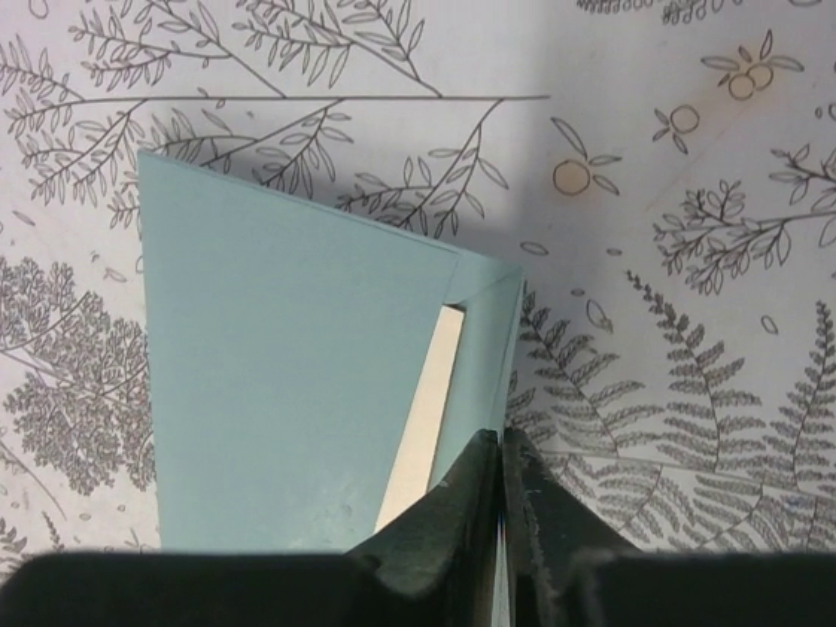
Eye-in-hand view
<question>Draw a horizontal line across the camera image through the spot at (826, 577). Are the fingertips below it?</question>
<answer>No.</answer>
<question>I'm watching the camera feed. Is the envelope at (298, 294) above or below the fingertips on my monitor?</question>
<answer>Above.</answer>
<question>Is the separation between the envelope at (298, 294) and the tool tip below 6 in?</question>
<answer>Yes.</answer>
